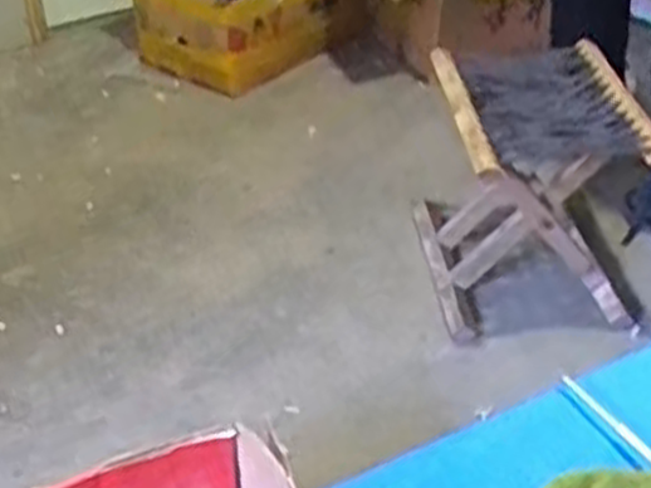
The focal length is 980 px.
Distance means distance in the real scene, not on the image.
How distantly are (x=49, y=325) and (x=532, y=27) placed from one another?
1.135 meters

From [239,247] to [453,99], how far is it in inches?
17.13

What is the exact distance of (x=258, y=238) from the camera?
5.295 feet

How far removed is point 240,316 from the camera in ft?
4.907

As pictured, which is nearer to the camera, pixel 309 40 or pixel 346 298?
pixel 346 298

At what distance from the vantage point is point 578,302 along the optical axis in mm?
1458

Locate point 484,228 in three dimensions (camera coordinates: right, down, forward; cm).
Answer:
(24.2, -2.3, 152.9)

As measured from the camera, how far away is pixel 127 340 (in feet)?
4.728

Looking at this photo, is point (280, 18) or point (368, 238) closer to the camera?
point (368, 238)

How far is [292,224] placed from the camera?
1.650 m

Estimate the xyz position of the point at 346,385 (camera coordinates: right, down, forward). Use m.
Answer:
(0.029, 0.200, 1.389)

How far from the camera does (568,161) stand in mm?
1406

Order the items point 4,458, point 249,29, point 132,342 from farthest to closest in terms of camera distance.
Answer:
1. point 249,29
2. point 132,342
3. point 4,458

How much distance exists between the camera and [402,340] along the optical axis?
4.691ft

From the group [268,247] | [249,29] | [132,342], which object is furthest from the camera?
[249,29]

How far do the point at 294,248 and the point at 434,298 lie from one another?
0.254m

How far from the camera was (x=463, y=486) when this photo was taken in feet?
1.528

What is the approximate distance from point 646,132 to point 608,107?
0.330 ft

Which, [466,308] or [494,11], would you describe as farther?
[494,11]

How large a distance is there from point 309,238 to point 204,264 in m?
0.180

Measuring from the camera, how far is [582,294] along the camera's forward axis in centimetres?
145.0

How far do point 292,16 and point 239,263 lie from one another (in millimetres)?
647

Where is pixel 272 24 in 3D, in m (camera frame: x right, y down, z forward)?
(-0.107, -0.435, 1.967)
